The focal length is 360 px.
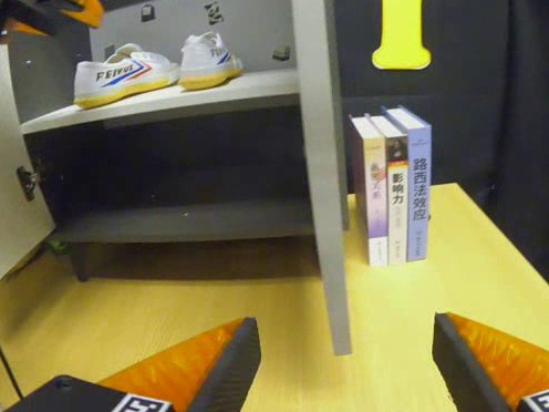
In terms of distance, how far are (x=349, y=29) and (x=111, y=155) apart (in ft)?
2.164

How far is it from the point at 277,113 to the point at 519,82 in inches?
27.18

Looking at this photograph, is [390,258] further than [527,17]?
No

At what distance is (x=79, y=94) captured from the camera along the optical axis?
421 millimetres

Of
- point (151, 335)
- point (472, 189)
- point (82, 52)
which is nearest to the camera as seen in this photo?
point (151, 335)

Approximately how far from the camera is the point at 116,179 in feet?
2.365

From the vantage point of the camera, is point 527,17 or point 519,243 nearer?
point 527,17

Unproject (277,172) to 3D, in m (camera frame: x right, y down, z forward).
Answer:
(0.005, -0.070, 0.649)

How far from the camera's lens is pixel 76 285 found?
58.9 cm

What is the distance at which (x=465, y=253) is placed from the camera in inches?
20.49

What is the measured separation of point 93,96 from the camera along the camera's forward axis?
42.4cm

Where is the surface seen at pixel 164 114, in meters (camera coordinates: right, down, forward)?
(-0.251, -0.219, 0.735)

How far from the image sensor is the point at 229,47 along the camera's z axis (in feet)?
2.056

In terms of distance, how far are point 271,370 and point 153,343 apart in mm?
177

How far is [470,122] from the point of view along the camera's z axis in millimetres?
863

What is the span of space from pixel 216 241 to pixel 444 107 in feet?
2.307

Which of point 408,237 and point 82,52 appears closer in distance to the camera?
point 408,237

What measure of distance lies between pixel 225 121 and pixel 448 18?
65.4cm

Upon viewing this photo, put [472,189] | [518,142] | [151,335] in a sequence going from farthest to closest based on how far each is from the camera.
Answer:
[472,189] > [518,142] > [151,335]

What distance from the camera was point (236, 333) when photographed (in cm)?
13.9

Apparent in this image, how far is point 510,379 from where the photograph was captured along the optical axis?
78 mm

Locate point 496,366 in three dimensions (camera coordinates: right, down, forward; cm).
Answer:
(6.7, 6.2, 8.7)

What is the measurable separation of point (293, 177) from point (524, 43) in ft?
2.526
